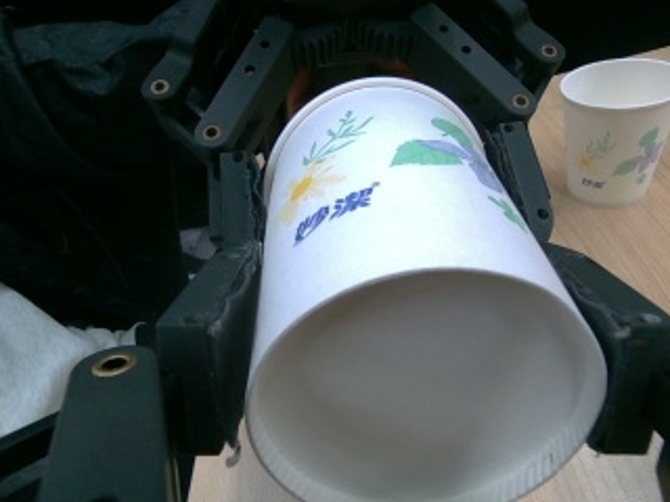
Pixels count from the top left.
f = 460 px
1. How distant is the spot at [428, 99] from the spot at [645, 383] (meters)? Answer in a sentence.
A string stretched from the spot at [645, 383] to the spot at [428, 99] would measure 0.069 meters.
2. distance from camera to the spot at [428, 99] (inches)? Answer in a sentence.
Along the camera's viewing axis, the spot at [428, 99] is 4.0 inches out.
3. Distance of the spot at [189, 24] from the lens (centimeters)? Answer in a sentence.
The spot at [189, 24] is at a depth of 14.0 centimeters.
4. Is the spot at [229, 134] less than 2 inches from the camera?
No
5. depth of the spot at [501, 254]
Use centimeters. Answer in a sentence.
Looking through the camera, the spot at [501, 254] is about 6.2 centimeters away.
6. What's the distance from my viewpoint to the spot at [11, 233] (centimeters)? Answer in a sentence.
The depth of the spot at [11, 233] is 32.5 centimeters.
